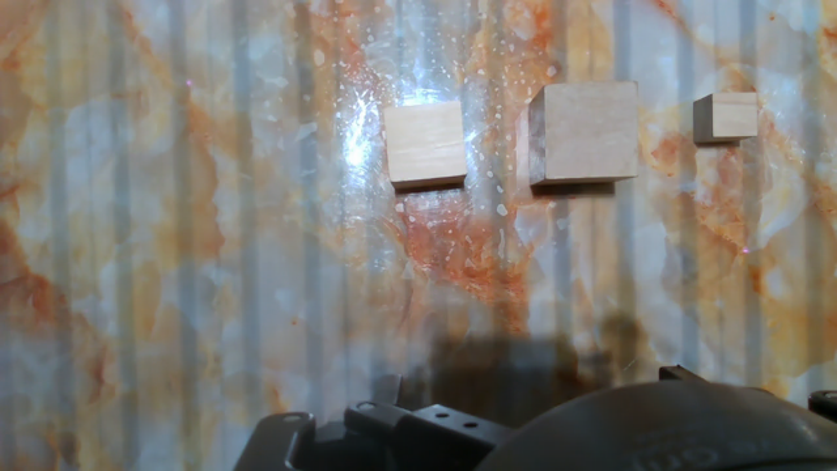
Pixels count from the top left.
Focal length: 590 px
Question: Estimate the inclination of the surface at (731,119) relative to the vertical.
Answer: 89°

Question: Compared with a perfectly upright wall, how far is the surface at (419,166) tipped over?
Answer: 88°

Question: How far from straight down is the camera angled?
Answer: 1°

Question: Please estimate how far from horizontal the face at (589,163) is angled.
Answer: 2°

